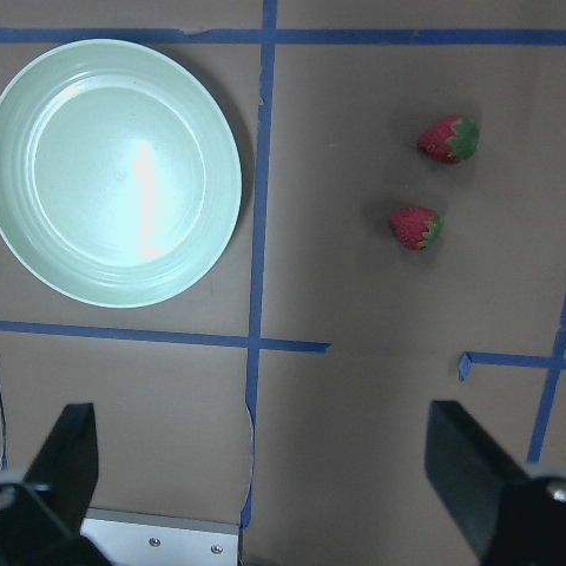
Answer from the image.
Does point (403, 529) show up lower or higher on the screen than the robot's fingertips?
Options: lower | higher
lower
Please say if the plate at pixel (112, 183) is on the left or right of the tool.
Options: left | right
left
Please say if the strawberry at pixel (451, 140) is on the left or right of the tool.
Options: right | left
right
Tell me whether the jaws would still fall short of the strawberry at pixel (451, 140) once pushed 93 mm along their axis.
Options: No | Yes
Yes
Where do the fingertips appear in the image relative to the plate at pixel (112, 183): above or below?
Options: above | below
below
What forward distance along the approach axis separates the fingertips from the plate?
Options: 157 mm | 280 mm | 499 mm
280 mm
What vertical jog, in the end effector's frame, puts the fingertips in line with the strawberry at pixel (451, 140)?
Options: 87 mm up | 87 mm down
87 mm up
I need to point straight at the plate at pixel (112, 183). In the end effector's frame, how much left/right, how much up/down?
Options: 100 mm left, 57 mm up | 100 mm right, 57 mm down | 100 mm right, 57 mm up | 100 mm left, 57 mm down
100 mm left, 57 mm up
